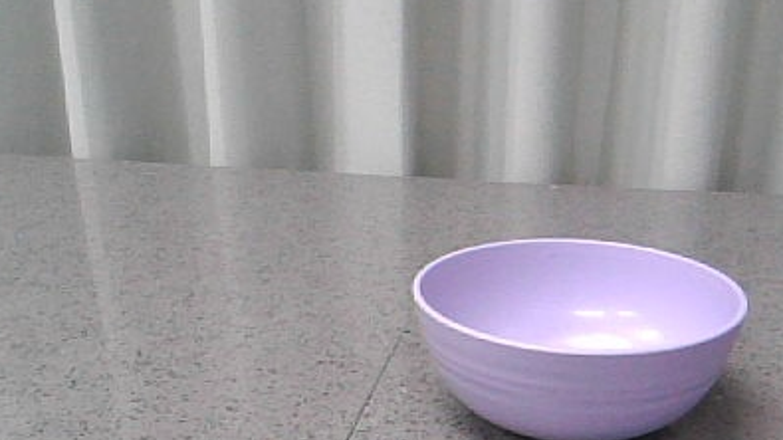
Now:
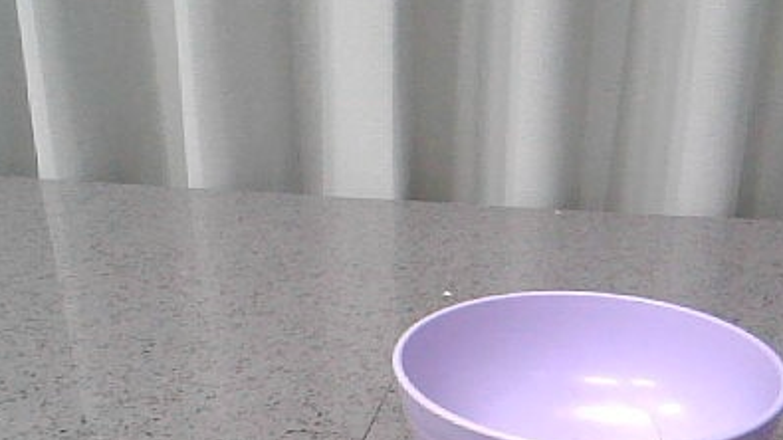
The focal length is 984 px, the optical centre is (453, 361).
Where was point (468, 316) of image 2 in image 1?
[475, 258]
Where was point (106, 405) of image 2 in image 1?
[157, 342]
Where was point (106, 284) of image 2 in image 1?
[144, 246]
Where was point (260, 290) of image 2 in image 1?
[284, 251]
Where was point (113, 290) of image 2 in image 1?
[152, 251]
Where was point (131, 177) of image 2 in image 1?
[156, 156]
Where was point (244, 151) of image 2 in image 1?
[262, 131]
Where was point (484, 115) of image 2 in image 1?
[485, 97]
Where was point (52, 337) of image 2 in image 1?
[102, 289]
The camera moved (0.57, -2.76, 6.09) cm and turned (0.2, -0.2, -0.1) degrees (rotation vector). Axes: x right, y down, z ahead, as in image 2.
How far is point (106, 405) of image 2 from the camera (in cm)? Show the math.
Same point in image 1: (157, 342)
Lens distortion: small
Without the rotation = (157, 342) rotated by (-0.2, 0.2, 0.1) degrees = (161, 345)
Disparity in y = 345 − 405 = -60 px
Pixels from centre = 345 − 361 = -16 px
Depth = (focal length × move down − pixels from centre × move ahead) ÷ disparity = (984 × (-2.76) − (-16) × 6.09) ÷ (-60) = (-2715.84 − (-97.44)) ÷ (-60) = -2618.4 ÷ (-60) = 43.6 cm
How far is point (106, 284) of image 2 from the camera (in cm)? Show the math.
Same point in image 1: (144, 246)
Lens distortion: small
Without the rotation = (144, 246) rotated by (-0.2, 0.2, 0.1) degrees = (148, 249)
Disparity in x = 148 − 106 = 42 px
Pixels from centre = 148 − 453 = -305 px
Depth = (focal length × move right − pixels from centre × move ahead) ÷ disparity = (984 × 0.57 − (-305) × 6.09) ÷ 42 = (560.88 − (-1857.45)) ÷ 42 = 2418.33 ÷ 42 = 57.6 cm
